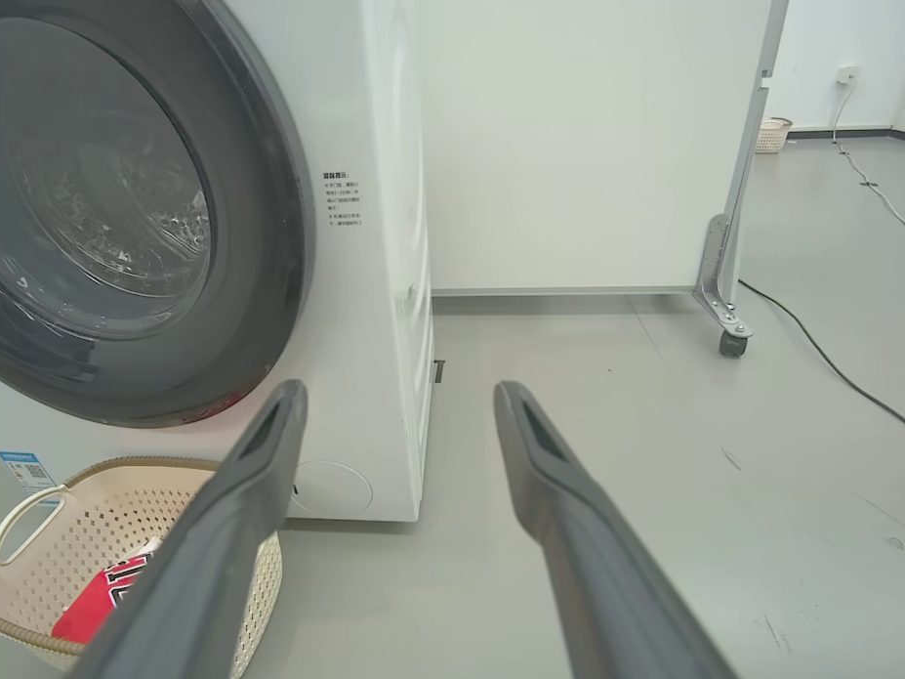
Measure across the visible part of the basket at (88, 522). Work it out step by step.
Physical size ≈ 22.9 cm
Edge pixels: (6, 636), (137, 457)
Size in pixels = sqrt((137 - 6)^2 + (636 - 457)^2) = 222 px
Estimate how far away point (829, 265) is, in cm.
119.9
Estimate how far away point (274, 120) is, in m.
0.361
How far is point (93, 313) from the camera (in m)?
0.527
